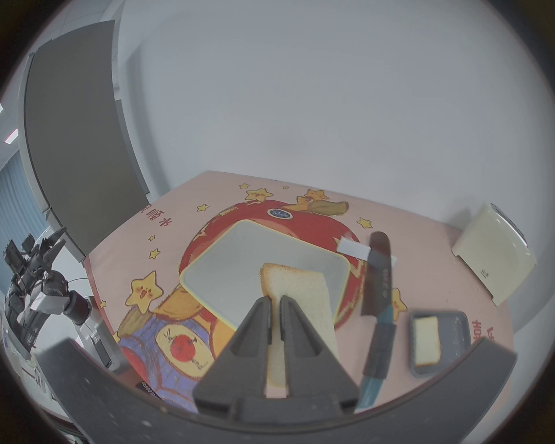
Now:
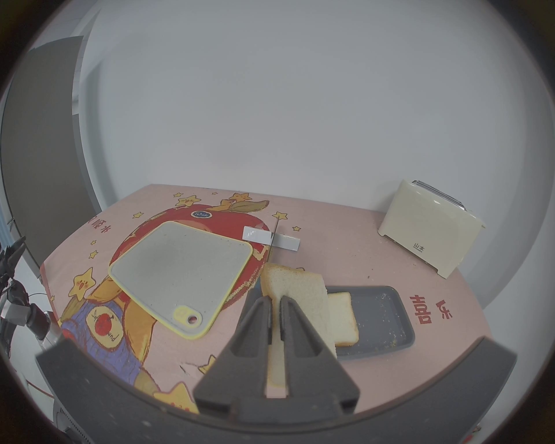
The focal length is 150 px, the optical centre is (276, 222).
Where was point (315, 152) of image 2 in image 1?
[402, 155]
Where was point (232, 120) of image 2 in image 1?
[313, 108]
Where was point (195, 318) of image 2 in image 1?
hidden
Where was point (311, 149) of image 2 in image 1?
[398, 151]
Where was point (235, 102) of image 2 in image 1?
[317, 88]
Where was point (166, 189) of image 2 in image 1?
[228, 178]
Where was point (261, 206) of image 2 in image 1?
[342, 209]
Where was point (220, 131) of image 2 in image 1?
[297, 119]
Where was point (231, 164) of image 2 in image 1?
[307, 157]
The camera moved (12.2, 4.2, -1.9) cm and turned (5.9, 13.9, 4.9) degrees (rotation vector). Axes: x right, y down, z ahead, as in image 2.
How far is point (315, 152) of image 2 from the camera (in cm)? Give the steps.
In image 1: (402, 155)
Lens distortion: too large to triangulate
Depth ≈ 42.0 cm
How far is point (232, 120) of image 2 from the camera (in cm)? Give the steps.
In image 1: (313, 108)
Lens distortion: too large to triangulate
Depth ≈ 40.1 cm
